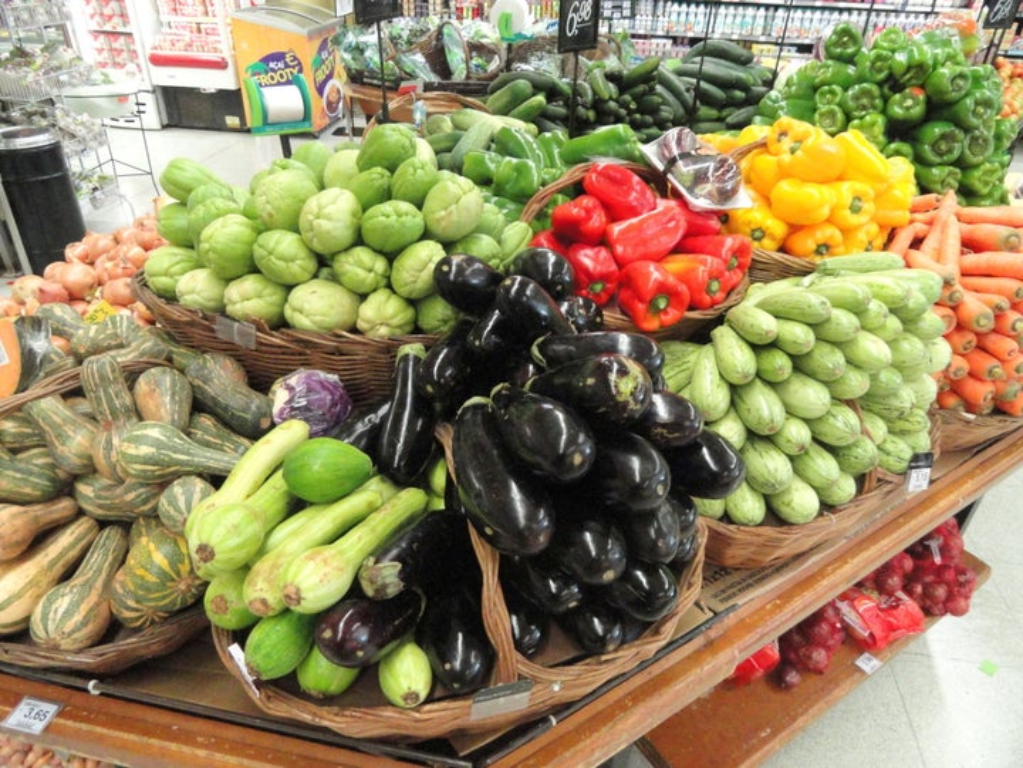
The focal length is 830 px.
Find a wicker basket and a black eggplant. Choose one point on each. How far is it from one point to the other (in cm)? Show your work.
Wicker basket: pixel (469, 708), depth: about 97.8 cm
Black eggplant: pixel (498, 484), depth: about 90.2 cm
Gap in the image plane: about 27.5 cm
Depth gap = 97.8 - 90.2 = 7.6 cm
Straight-line distance = sqrt(gap in the image plane^2 + depth gap^2) = sqrt(27.5^2 + 7.6^2) = 28.5 cm
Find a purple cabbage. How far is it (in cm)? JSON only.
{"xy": [311, 400], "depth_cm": 130.5}
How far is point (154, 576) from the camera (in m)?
1.09
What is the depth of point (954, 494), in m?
1.64
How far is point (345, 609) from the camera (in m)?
0.98
